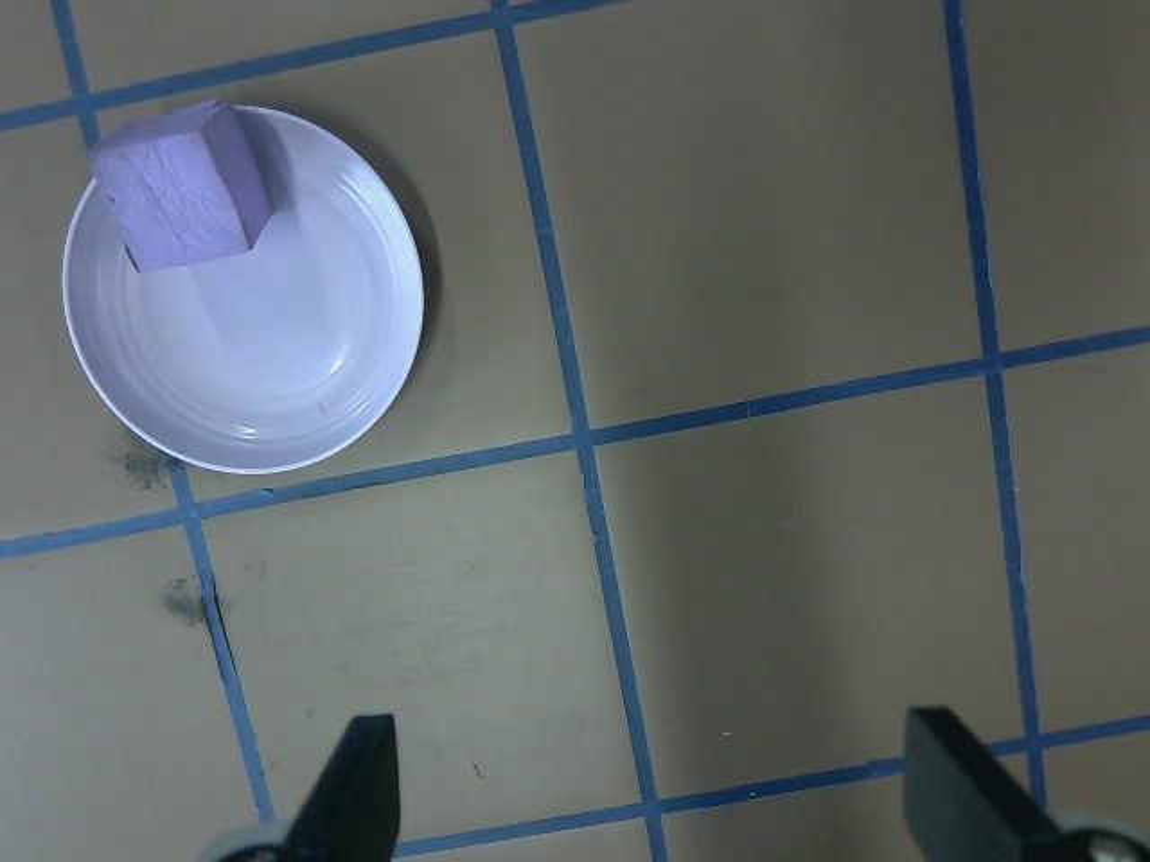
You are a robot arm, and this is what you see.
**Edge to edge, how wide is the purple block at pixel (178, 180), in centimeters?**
Just about 7.4 centimeters.

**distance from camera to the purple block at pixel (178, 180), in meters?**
I'd estimate 0.400 meters.

